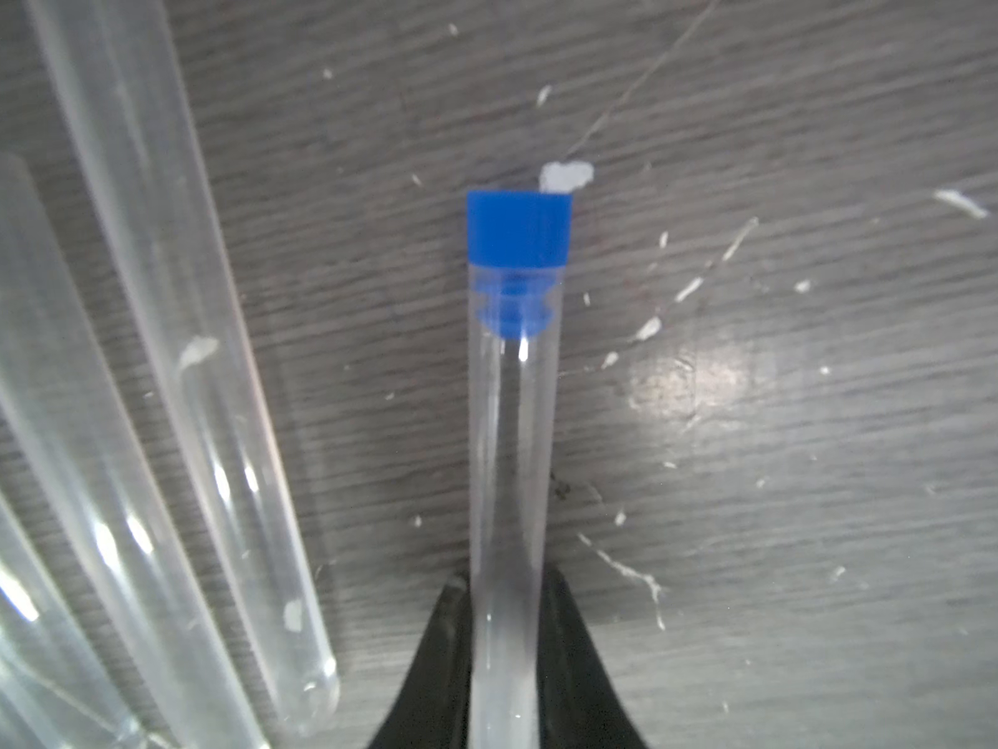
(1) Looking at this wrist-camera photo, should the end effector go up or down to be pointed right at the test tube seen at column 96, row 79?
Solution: Up
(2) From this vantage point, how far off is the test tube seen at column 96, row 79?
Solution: About 6.6 centimetres
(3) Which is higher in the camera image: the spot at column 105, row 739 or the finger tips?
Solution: The finger tips
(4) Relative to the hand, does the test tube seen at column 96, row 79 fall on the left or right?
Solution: Left
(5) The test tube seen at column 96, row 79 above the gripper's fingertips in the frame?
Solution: Yes
